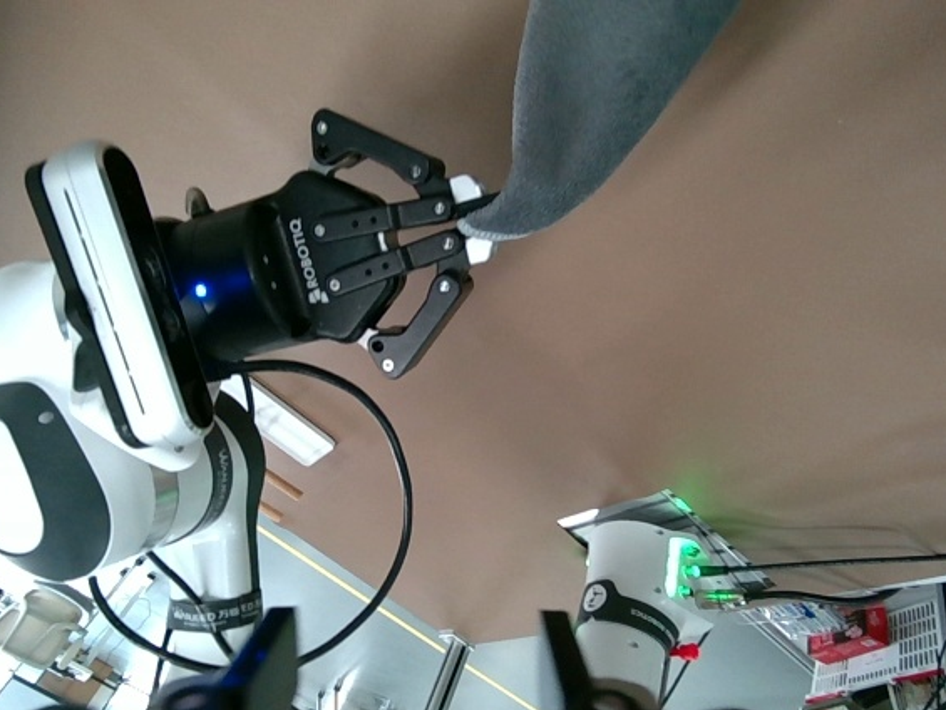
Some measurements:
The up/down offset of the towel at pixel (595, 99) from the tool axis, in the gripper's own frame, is 189 millimeters up.
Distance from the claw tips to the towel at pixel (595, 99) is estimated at 267 millimeters.
